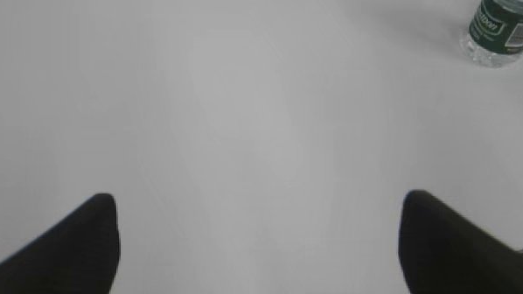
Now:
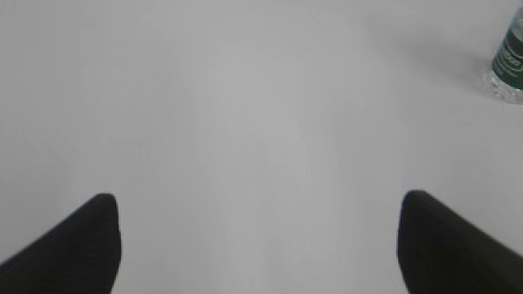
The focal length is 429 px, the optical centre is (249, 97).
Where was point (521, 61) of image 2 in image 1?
[498, 25]
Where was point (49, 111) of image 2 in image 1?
[14, 105]
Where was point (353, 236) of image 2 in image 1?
[338, 214]
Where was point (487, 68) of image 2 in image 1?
[464, 33]
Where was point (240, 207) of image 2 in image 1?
[223, 193]
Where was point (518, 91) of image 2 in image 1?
[494, 55]
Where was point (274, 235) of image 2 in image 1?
[258, 220]
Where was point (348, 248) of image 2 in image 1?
[334, 227]
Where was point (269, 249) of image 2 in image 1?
[255, 234]
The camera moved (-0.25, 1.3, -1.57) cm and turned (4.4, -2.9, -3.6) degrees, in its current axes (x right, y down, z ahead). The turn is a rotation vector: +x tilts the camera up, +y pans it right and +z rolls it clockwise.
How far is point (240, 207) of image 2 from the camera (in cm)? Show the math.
Match in image 1: (223, 193)
Lens distortion: small
With the camera's turn undone = (223, 193) rotated by (-4.4, 2.9, 3.6) degrees = (237, 227)
Parallax in y = 227 − 207 = 20 px
Pixels from centre = 227 − 97 = 130 px
Depth = (focal length × move down − pixels from centre × move ahead) ÷ parallax = (429 × 1.3 − 130 × (-1.57)) ÷ 20 = (557.7 − (-204.1)) ÷ 20 = 761.8 ÷ 20 = 38.1 cm
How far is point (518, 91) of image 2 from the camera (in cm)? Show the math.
Match in image 1: (494, 55)
Lens distortion: small
With the camera's turn undone = (494, 55) rotated by (-4.4, 2.9, 3.6) degrees = (524, 104)
Parallax in y = 104 − 91 = 13 px
Pixels from centre = 104 − 97 = 7 px
Depth = (focal length × move down − pixels from centre × move ahead) ÷ parallax = (429 × 1.3 − 7 × (-1.57)) ÷ 13 = (557.7 − (-10.99)) ÷ 13 = 568.69 ÷ 13 = 43.7 cm
